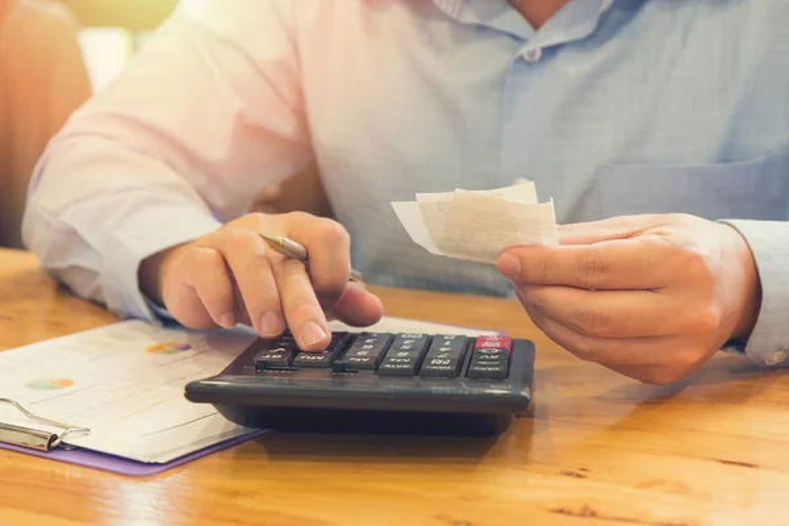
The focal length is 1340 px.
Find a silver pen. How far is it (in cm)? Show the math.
Pixel: (297, 251)
Endpoints: (261, 236), (363, 280)
Apparent span = √((363 − 261)² + (280 − 236)²) = 111 px
True span ≈ 5.7 cm
Distance = focal length × true span / apparent span = 1340 × 5.7 / 111 = 68.8 cm
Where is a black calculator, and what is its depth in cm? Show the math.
Pixel: (378, 385)
Endpoints: (186, 388), (530, 380)
Apparent span = √((530 − 186)² + (388 − 380)²) = 344 px
True span ≈ 14.6 cm
Distance = focal length × true span / apparent span = 1340 × 14.6 / 344 = 56.9 cm
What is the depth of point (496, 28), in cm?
94.2
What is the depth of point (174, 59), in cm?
101.2
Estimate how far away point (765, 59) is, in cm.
89.5
